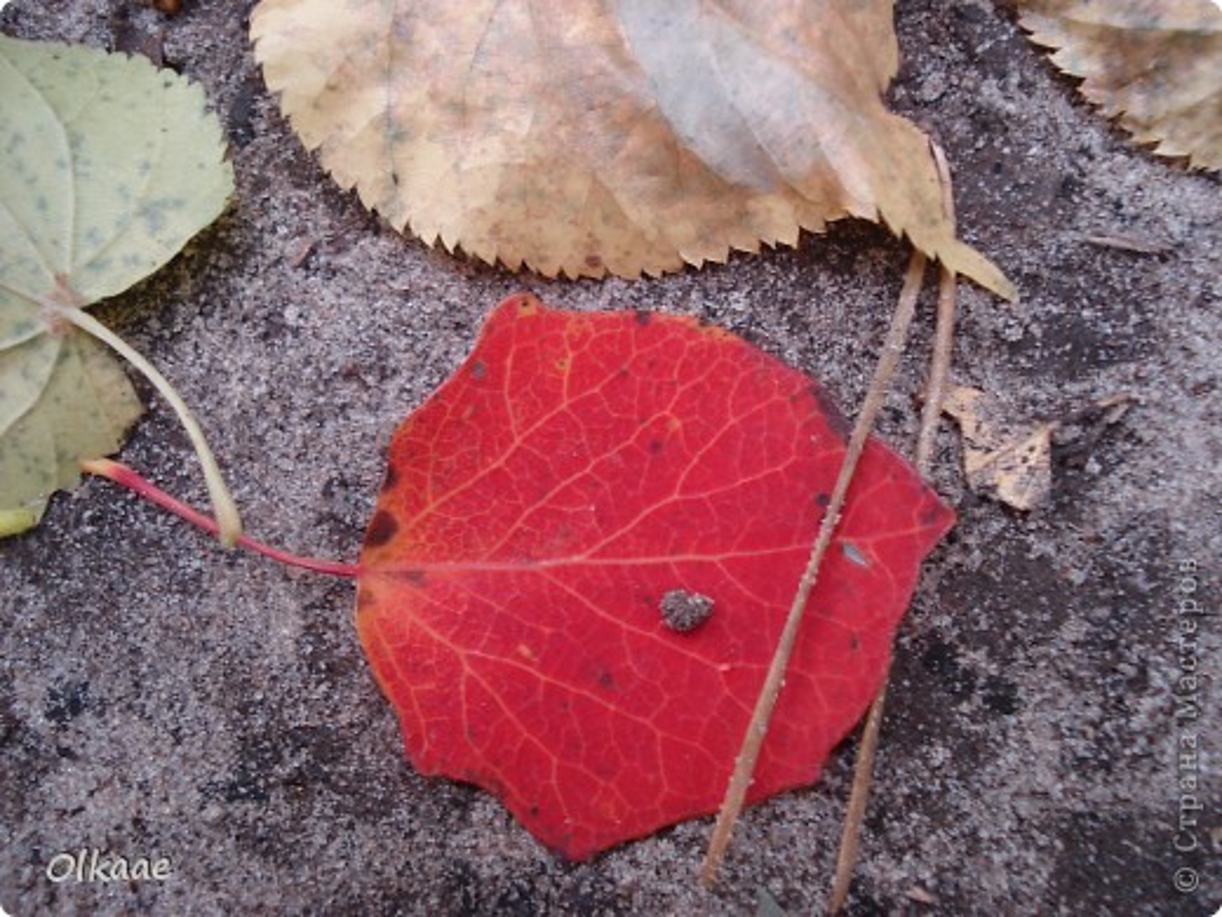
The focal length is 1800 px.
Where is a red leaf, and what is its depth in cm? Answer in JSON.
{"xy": [602, 556], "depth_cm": 15.3}
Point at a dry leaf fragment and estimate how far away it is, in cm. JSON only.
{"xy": [1016, 445], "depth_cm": 15.7}
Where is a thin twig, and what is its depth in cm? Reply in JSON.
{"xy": [809, 577], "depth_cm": 15.0}
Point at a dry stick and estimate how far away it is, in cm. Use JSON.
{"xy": [920, 462], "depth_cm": 15.6}
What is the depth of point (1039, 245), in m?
0.161
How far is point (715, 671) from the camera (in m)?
0.151
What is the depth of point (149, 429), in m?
0.163
